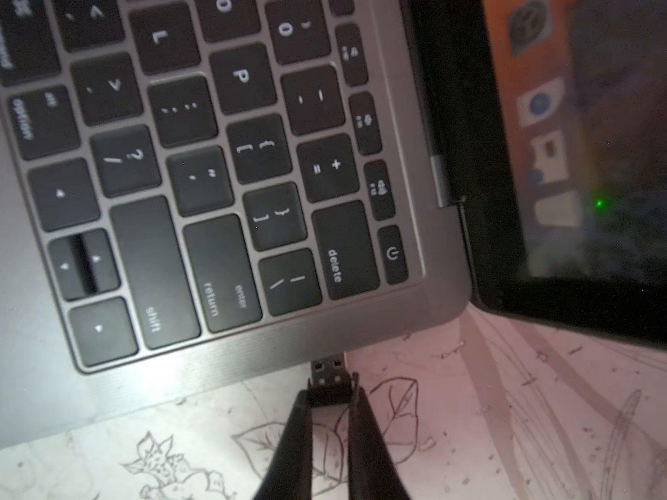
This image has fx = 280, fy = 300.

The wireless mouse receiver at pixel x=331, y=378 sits 9.4 centimeters from the camera.
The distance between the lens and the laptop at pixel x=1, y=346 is 7.4 centimeters.
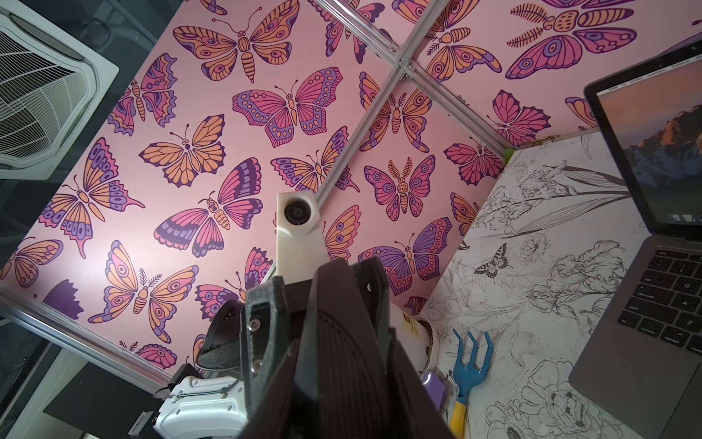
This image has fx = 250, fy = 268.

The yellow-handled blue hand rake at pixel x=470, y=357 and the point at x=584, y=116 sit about 51.4 centimeters from each other.
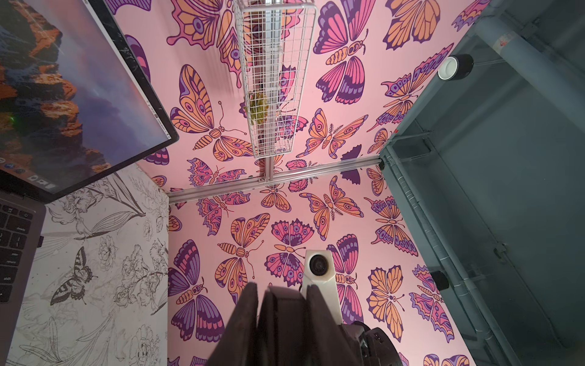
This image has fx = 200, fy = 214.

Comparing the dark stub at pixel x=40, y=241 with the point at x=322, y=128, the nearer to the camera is the dark stub at pixel x=40, y=241.
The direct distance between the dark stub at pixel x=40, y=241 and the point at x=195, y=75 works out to 37.1 centimeters.
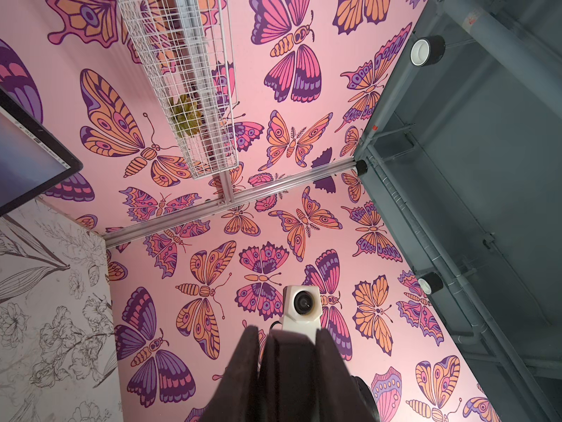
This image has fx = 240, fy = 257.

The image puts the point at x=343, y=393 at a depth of 5.8 centimeters.
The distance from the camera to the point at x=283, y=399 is 6.1 centimeters.
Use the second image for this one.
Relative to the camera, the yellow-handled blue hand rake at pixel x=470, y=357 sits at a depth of 45.9 centimeters.
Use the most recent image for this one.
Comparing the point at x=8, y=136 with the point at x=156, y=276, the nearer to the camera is the point at x=8, y=136.
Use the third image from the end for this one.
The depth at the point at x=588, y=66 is 43.1 centimeters.
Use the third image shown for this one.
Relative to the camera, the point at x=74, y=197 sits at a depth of 36.5 centimeters.
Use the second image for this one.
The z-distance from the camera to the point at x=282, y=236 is 20.4 centimeters.
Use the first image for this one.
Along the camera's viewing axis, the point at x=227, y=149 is 7.6 centimeters out.
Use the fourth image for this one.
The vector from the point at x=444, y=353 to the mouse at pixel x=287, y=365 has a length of 88.4 centimeters.
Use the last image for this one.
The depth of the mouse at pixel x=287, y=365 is 7.2 centimeters.
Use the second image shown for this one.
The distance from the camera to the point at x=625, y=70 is 25.4 centimeters.
